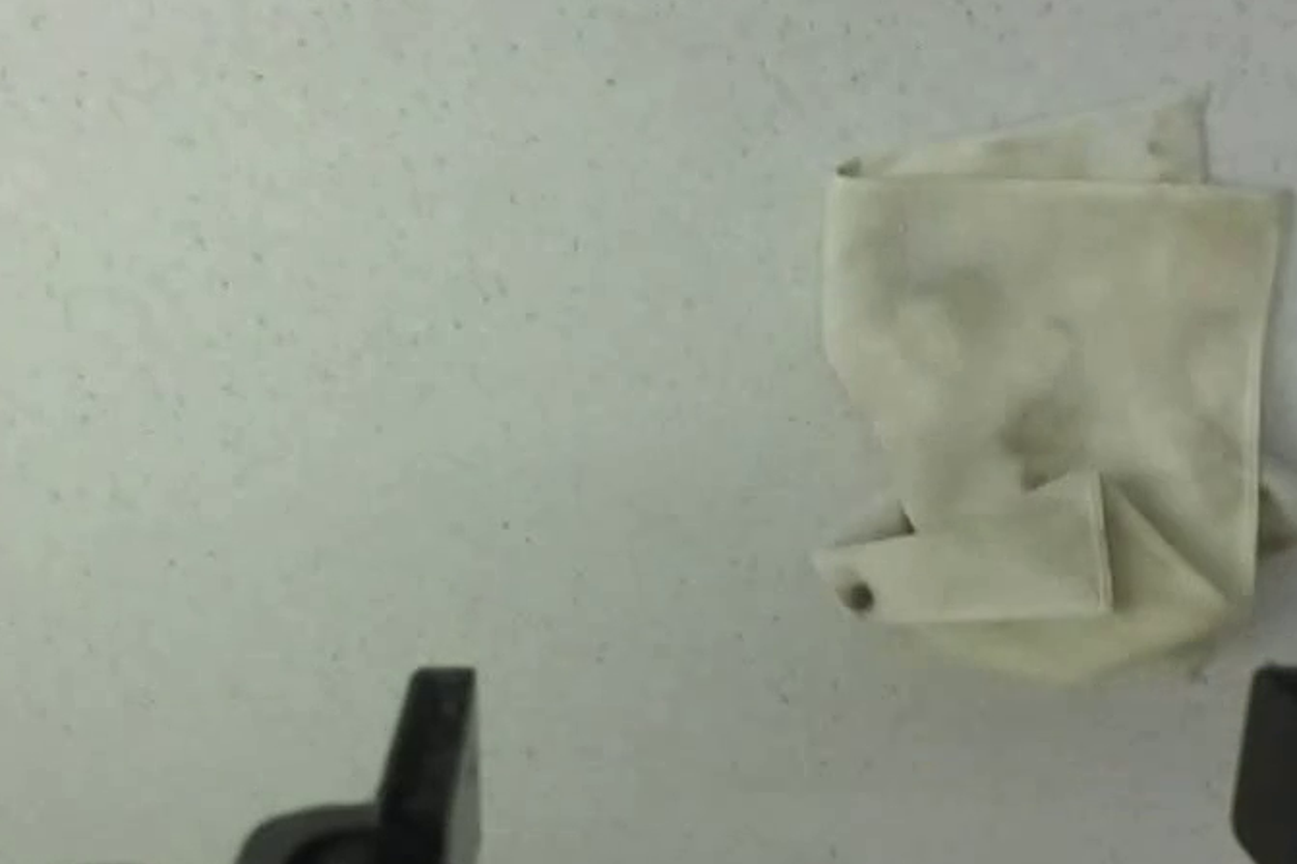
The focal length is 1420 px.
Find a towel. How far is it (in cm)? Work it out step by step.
Location: (1044, 337)
Edge pixels: (1022, 129), (1087, 678)
Apparent span = sqrt((1087 - 1022)^2 + (678 - 129)^2) = 553 px
True span ≈ 18.7 cm
Depth = focal length * true span / apparent span = 1420 * 18.7 / 553 = 48.0 cm
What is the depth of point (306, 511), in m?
0.561
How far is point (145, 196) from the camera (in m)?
0.517
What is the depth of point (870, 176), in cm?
48.1
